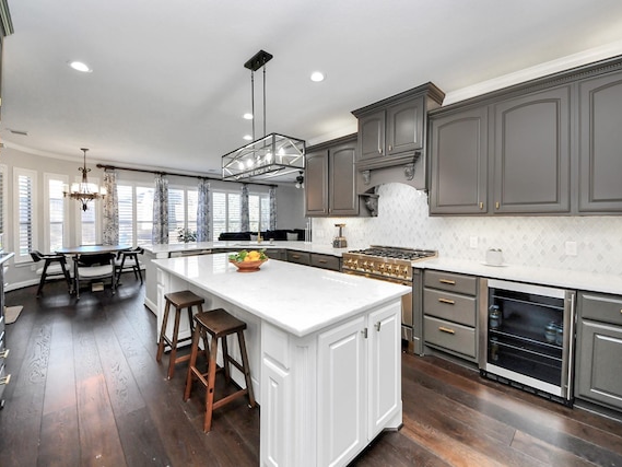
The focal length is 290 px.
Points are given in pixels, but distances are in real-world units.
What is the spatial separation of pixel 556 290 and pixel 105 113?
16.5 ft

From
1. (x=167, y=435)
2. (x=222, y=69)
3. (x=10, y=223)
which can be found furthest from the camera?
(x=10, y=223)

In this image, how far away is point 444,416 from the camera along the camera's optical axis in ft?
6.31

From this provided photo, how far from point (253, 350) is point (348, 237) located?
2622 millimetres

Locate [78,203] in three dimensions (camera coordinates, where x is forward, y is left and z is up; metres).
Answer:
(6.32, 5.13, 0.65)

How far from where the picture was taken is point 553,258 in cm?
250

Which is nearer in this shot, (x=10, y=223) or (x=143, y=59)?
(x=143, y=59)

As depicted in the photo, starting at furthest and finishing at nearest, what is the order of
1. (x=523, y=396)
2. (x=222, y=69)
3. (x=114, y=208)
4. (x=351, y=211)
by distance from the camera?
(x=114, y=208), (x=351, y=211), (x=222, y=69), (x=523, y=396)

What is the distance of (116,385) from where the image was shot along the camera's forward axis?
7.49ft

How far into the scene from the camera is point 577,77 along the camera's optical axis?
2.09m

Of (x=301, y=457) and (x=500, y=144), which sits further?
(x=500, y=144)

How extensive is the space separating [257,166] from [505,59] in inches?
89.5

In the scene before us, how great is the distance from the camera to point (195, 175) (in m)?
7.83

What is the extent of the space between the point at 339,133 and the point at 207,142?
231cm

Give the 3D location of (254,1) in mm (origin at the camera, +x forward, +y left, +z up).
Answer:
(1779, 354, 1442)

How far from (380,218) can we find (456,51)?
6.64ft

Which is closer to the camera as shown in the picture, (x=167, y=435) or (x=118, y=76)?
(x=167, y=435)

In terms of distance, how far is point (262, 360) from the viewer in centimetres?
143

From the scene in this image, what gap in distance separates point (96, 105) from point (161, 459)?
3.74m

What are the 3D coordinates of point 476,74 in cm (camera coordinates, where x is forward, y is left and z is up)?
(265, -153, 147)

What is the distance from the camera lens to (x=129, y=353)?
282 centimetres

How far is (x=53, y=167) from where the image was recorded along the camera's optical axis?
5.97 m

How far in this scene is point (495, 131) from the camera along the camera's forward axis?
2501 millimetres
